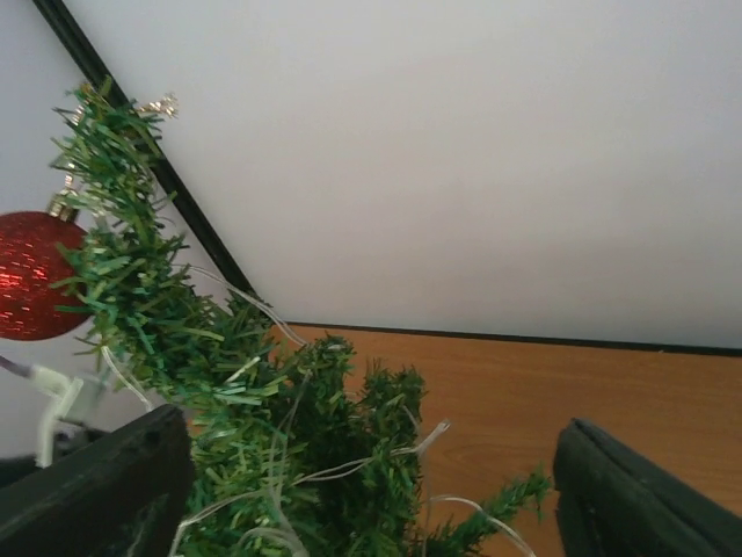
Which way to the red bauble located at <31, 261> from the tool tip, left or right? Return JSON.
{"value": "left"}

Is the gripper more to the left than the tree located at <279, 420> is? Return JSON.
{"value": false}

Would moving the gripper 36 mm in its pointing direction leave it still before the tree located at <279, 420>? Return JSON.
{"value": true}

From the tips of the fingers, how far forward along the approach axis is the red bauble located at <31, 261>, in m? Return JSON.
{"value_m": 0.071}

